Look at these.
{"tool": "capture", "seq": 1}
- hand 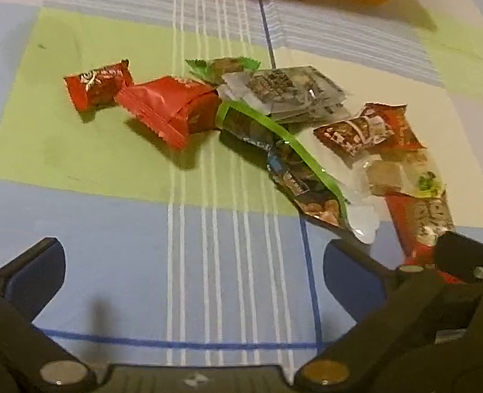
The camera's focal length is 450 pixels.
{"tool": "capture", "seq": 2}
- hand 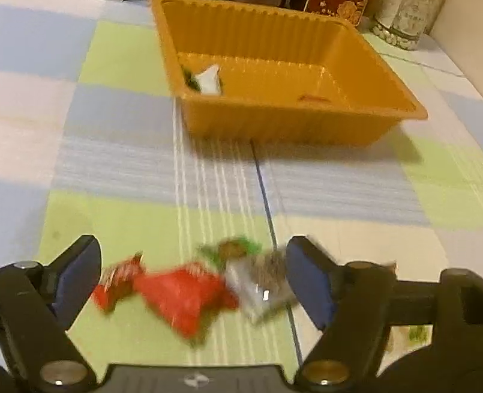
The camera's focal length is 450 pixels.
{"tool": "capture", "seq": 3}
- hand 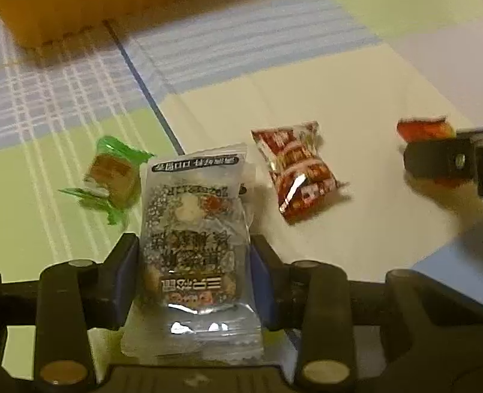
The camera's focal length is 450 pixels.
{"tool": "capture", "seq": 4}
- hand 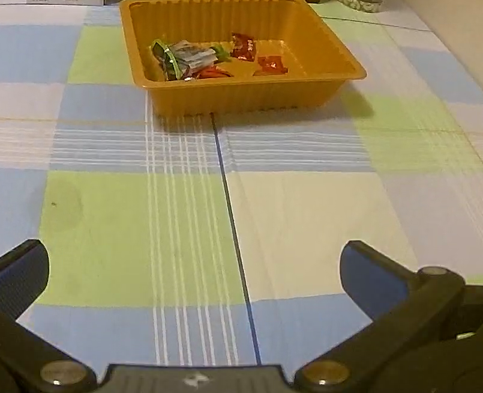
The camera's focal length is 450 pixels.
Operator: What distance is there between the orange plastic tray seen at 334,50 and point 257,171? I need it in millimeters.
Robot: Approx. 209 mm
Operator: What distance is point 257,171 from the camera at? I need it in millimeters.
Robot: Approx. 475 mm
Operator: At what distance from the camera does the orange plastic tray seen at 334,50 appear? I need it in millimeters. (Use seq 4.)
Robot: Approx. 555 mm
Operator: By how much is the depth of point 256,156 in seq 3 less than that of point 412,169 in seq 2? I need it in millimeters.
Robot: 255 mm
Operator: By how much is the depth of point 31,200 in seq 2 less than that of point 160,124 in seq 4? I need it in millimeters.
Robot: 187 mm
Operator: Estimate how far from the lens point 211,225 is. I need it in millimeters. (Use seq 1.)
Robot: Approx. 240 mm
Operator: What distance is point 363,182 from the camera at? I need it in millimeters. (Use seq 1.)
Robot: Approx. 286 mm
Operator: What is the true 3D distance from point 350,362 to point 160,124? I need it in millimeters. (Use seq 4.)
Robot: Approx. 459 mm
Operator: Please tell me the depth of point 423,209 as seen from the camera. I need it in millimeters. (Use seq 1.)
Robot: Approx. 259 mm
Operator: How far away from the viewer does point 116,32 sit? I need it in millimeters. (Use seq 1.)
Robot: Approx. 294 mm
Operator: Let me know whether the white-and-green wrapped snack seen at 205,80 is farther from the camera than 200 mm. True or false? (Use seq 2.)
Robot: True
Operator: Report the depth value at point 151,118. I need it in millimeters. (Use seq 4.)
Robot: Approx. 501 mm
